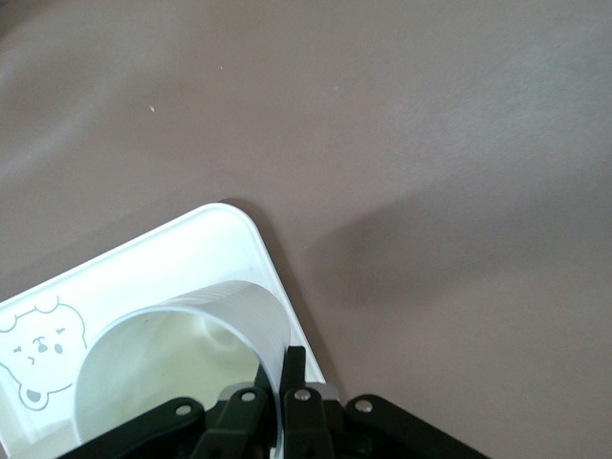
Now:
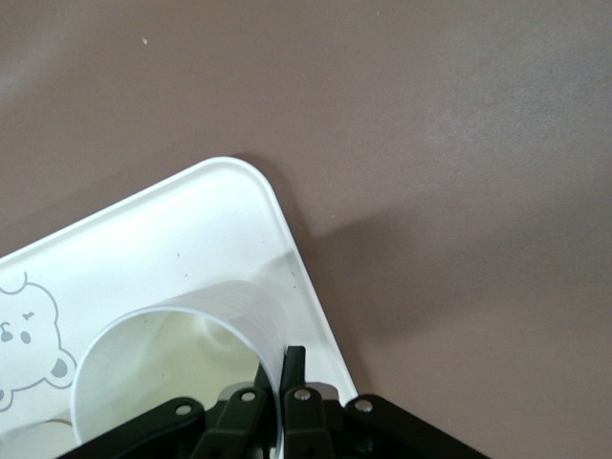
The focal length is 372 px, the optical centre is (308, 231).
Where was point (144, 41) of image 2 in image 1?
[152, 109]
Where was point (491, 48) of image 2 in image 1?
[423, 115]
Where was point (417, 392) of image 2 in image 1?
[376, 388]
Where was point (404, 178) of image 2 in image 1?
[359, 217]
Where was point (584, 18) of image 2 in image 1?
[491, 94]
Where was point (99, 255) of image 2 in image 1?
[118, 281]
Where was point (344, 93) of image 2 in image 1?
[310, 150]
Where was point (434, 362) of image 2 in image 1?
[389, 364]
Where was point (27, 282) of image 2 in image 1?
[59, 303]
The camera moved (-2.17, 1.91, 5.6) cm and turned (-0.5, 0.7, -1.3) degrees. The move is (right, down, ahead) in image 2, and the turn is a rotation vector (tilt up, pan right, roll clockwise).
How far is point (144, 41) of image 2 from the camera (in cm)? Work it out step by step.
Match in image 1: (152, 109)
Lens distortion: small
Corrected for the turn = (152, 109) rotated by (0.5, -0.7, 1.3) degrees = (149, 101)
Parallax in y = 101 - 41 = 60 px
Pixels from centre = 101 - 231 = -130 px
Depth = (focal length * move down - pixels from centre * move ahead) / parallax = (372 * 1.91 - (-130) * 5.6) / 60 = (710.52 - (-728)) / 60 = 1438.52 / 60 = 24.0 cm
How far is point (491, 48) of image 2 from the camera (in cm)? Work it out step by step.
Match in image 1: (423, 115)
Lens distortion: small
Corrected for the turn = (423, 115) rotated by (0.5, -0.7, 1.3) degrees = (421, 114)
Parallax in x = 421 - 491 = -70 px
Pixels from centre = 421 - 308 = 113 px
Depth = (focal length * move right - pixels from centre * move ahead) / parallax = (372 * (-2.17) - 113 * 5.6) / (-70) = (-807.24 - 632.8) / (-70) = -1440.04 / (-70) = 20.6 cm
